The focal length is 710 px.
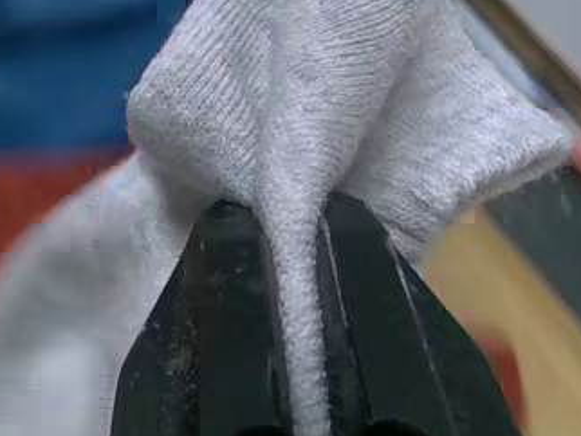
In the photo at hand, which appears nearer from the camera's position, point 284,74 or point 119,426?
point 119,426

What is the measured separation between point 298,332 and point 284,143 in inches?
0.96

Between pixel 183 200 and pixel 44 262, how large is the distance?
1.13 inches

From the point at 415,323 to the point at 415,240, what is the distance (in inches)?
1.22

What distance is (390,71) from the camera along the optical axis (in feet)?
0.31

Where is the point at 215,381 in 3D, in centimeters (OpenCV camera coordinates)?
(-0.7, 1.4, 6.3)

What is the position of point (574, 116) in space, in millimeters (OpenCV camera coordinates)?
(489, -178, 1256)

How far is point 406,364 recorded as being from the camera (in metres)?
0.07

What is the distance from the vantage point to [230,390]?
0.06 meters

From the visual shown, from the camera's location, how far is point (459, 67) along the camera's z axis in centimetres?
10.3

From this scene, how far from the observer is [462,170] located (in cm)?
9.9

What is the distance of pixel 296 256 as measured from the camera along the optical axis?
0.08 m

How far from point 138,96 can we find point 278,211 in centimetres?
3.0

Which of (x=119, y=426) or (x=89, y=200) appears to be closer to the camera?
(x=119, y=426)

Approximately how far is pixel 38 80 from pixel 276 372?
0.27 metres

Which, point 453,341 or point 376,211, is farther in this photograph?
point 376,211

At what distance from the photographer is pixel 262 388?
63 millimetres

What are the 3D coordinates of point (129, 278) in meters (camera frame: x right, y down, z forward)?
(-0.026, 0.010, 0.112)

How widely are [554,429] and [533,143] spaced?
7.93 inches

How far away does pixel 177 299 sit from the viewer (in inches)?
2.95

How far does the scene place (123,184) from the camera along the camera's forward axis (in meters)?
0.11
